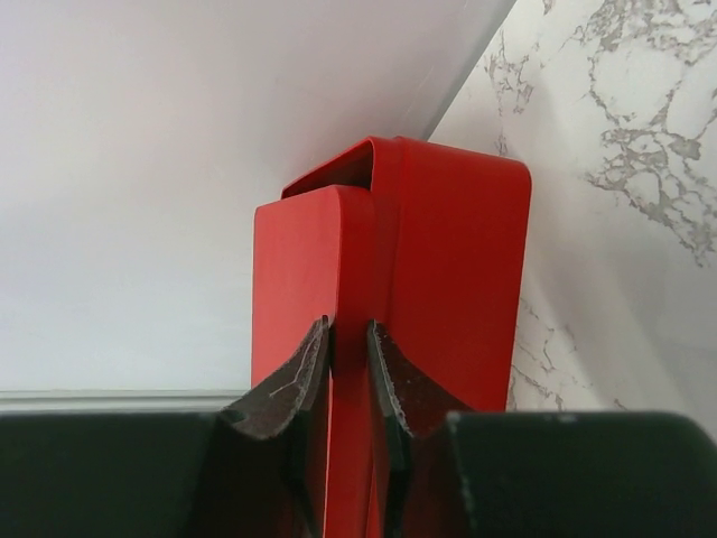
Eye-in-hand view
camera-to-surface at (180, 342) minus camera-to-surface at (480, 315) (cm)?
~41.1 centimetres.

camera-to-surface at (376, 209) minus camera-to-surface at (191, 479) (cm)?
~11.4 centimetres.

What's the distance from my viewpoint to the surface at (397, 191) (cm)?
~14.8 centimetres.

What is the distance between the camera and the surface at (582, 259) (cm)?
~14.4 centimetres.

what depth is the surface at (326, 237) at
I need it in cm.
~15.4 centimetres.

